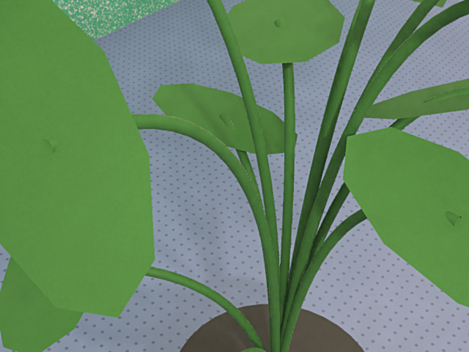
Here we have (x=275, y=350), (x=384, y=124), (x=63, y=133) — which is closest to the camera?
(x=63, y=133)

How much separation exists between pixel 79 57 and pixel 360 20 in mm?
103

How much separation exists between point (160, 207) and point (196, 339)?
22.8 cm

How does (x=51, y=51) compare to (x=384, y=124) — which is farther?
(x=384, y=124)

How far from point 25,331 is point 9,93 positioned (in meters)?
0.110

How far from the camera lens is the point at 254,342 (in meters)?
0.300

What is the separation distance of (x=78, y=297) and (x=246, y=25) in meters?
0.143

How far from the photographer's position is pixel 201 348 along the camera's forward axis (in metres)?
0.342

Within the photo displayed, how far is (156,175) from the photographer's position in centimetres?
59.6

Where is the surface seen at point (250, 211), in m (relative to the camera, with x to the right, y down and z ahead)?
(0.013, 0.030, 0.563)

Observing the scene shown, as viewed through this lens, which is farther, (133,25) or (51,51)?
(133,25)

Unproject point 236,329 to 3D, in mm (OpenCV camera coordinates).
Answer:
(1, 80, 352)

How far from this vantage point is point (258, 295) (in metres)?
0.491

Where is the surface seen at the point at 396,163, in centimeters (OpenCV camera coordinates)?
(4.9, -0.4, 20.6)

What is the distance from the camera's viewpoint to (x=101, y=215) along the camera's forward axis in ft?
0.486

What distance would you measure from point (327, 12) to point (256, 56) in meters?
0.039

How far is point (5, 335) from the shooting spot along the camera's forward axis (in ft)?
0.775

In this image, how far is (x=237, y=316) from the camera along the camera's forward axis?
28.7 cm

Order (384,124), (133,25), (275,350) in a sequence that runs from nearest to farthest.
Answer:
(275,350), (384,124), (133,25)

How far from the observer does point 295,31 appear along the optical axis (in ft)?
0.790

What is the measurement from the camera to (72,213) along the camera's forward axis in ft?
0.493

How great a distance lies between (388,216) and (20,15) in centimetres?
11.4

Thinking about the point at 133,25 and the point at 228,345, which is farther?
the point at 133,25
